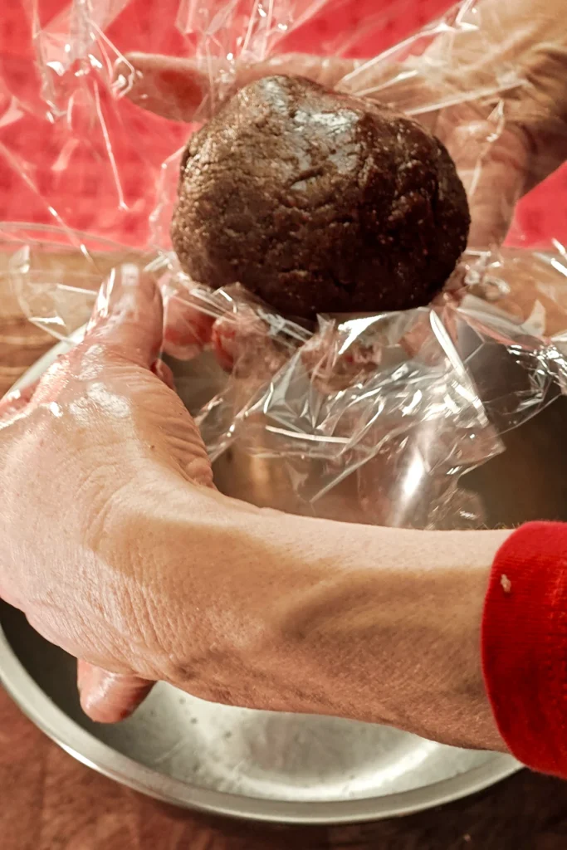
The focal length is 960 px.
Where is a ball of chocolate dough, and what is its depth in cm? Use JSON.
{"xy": [320, 202], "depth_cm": 38.5}
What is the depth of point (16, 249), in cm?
47.2
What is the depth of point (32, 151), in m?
0.478
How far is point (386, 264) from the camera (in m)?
0.399
